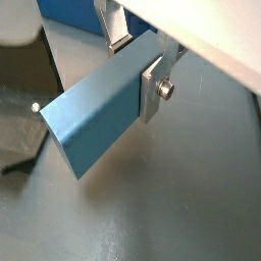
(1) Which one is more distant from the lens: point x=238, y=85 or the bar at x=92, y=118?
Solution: point x=238, y=85
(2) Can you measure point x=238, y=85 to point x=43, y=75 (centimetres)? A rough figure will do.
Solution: 26 centimetres
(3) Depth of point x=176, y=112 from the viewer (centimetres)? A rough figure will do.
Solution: 20 centimetres
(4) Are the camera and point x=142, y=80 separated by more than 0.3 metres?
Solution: no
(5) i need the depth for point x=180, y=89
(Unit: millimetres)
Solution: 224 millimetres
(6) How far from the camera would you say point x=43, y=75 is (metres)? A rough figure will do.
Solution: 0.19 metres
